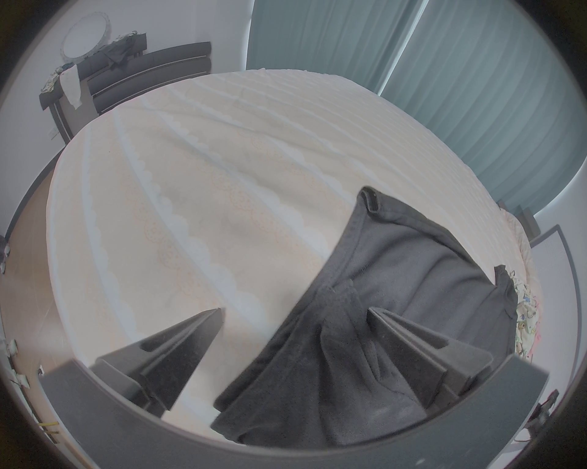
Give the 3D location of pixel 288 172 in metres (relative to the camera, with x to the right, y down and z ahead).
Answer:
(-0.005, -0.069, 0.171)

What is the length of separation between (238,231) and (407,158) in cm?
38.5

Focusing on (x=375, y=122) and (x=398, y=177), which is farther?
(x=375, y=122)

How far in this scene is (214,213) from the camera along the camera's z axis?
12.8 centimetres

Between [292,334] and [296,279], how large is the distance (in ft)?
0.133

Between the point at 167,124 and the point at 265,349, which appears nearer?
the point at 265,349

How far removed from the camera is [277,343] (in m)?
0.091

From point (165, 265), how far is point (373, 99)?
1003 mm

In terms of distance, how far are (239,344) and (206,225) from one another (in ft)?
0.308

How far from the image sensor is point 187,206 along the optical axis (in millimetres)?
125

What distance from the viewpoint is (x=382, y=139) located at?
1.005 ft

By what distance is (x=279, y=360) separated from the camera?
8.4 cm

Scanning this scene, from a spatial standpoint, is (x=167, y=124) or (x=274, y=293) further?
(x=167, y=124)

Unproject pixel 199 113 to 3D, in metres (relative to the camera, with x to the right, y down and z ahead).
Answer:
(-0.159, -0.206, 0.204)

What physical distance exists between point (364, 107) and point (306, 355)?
2.173 feet

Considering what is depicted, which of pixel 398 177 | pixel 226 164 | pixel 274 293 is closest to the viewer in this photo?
pixel 274 293

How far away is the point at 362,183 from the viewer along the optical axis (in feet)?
0.648

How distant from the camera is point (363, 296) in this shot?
117 mm

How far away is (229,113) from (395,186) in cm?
29.7

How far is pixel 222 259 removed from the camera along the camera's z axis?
0.113 meters

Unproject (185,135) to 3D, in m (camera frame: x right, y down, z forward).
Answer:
(-0.146, -0.134, 0.169)

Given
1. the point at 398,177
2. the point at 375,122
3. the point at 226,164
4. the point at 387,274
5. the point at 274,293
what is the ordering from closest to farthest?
the point at 274,293, the point at 387,274, the point at 226,164, the point at 398,177, the point at 375,122

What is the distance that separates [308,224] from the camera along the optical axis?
0.145 meters
